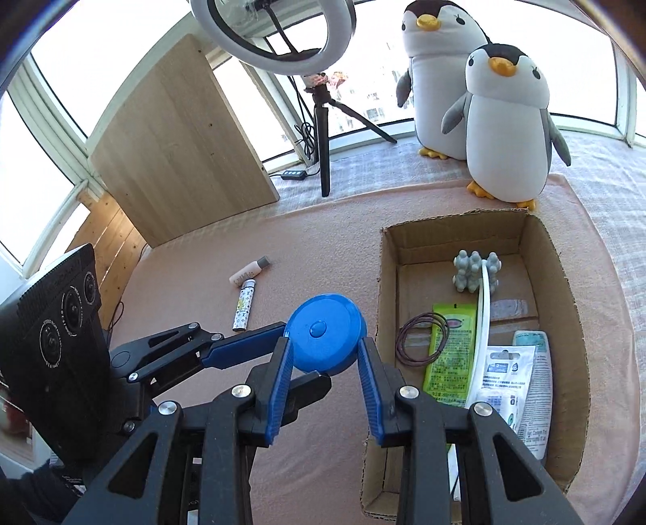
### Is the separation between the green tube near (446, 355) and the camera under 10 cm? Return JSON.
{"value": false}

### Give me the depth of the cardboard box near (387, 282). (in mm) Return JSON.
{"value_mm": 229}

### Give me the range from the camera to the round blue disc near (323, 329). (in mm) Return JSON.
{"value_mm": 132}

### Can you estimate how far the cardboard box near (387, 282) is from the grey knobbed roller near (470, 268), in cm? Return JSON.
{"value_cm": 8.2}

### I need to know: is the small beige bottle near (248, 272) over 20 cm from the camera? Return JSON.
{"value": true}

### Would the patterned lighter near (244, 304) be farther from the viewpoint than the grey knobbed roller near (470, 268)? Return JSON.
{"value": true}

